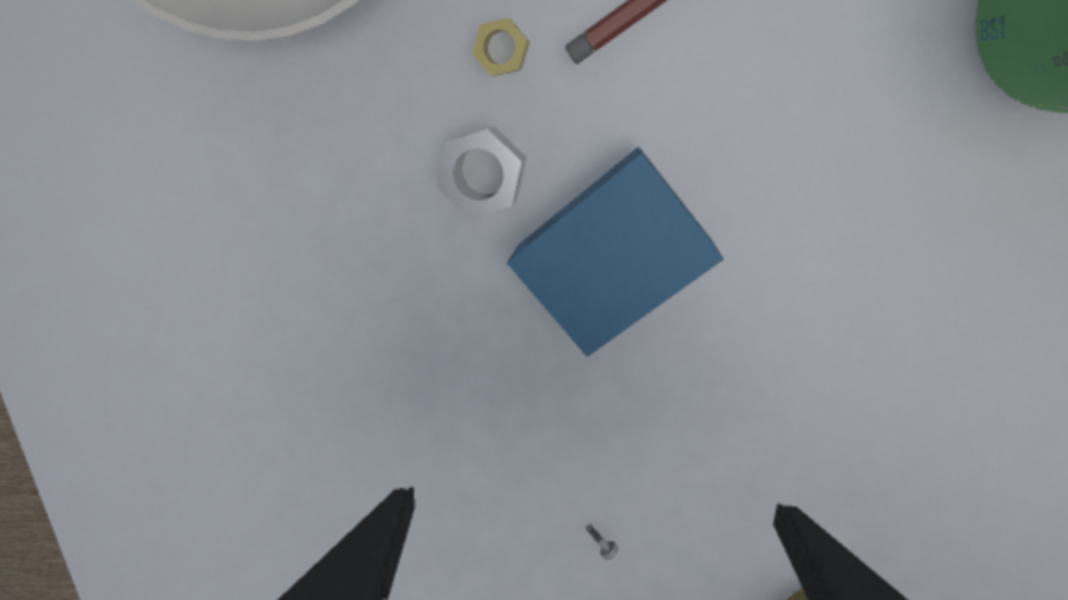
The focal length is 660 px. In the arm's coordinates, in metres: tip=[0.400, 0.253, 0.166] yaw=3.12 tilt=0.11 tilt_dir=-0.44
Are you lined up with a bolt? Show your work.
Bolt: pixel (606, 545)
Spot straight below the gripper: (603, 345)
Error right in the picture ~ 0.009 m
Error up in the picture ~ -0.119 m
Picture right, in the arm's axes = (cos(yaw), sin(yaw)) = (cos(3.12), sin(3.12)) = (-1.000, 0.022)
Picture up, in the arm's axes = (-sin(yaw), cos(yaw)) = (-0.022, -1.000)
Move = error right * picture right + error up * picture up = 0.009 * (-1.000, 0.022) + (-0.119) * (-0.022, -1.000) = (-0.006, 0.119) m
Target = tip + move = (0.400, 0.253) + (-0.006, 0.119) = (0.394, 0.372) m
Distance to move = sqrt((-0.006)**2 + 0.119**2) = 0.119 m
Lined up (within 0.02 m)? 0.119 >= 0.02, so no
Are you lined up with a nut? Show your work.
Nut: pixel (461, 186)
Spot straight below the gripper: (603, 345)
Error right in the picture ~ -0.064 m
Error up in the picture ~ 0.058 m
Picture right, in the arm's axes = (cos(yaw), sin(yaw)) = (cos(3.12), sin(3.12)) = (-1.000, 0.022)
Picture up, in the arm's axes = (-sin(yaw), cos(yaw)) = (-0.022, -1.000)
Move = error right * picture right + error up * picture up = -0.064 * (-1.000, 0.022) + 0.058 * (-0.022, -1.000) = (0.063, -0.059) m
Target = tip + move = (0.400, 0.253) + (0.063, -0.059) = (0.463, 0.194) m
Distance to move = sqrt(0.063**2 + (-0.059)**2) = 0.086 m
Lined up (within 0.02 m)? 0.086 >= 0.02, so no
